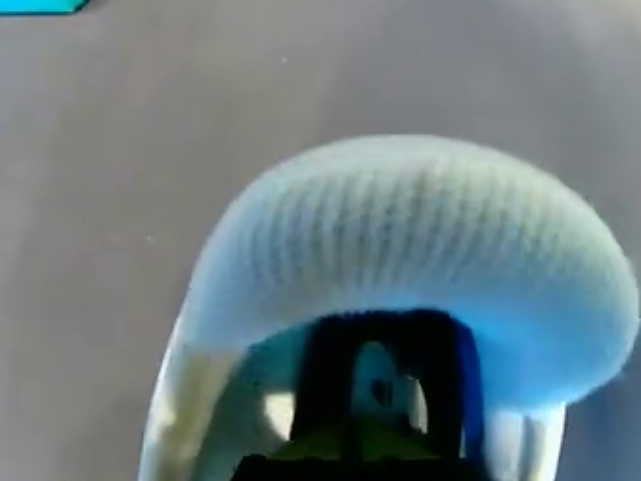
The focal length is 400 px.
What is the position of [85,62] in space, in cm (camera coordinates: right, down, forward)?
(-11.0, -8.3, 15.1)

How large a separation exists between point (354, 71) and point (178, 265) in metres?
0.104

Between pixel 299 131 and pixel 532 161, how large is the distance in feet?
0.336

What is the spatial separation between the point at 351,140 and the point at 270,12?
7.5cm

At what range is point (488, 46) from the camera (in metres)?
0.170

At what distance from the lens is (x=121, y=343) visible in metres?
0.131

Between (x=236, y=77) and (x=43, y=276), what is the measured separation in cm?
11.2

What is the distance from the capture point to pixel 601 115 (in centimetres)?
17.1

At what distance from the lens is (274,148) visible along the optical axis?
0.149m

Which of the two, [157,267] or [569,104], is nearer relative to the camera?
[157,267]

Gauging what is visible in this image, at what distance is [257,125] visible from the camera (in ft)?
0.495

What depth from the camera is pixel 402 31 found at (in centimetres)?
16.6

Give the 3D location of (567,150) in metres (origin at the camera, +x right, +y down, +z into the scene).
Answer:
(0.116, -0.045, 0.163)

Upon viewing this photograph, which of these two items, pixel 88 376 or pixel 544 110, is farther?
pixel 544 110

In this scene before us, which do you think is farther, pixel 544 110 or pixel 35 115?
pixel 544 110

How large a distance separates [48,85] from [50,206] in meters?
0.062

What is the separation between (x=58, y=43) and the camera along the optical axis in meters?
0.152

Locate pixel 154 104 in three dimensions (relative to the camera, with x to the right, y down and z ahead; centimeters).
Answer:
(-6.9, -5.6, 14.9)

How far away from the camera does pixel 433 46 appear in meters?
0.166

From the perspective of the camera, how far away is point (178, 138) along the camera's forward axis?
0.147m

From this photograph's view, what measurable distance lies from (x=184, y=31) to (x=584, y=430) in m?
0.255
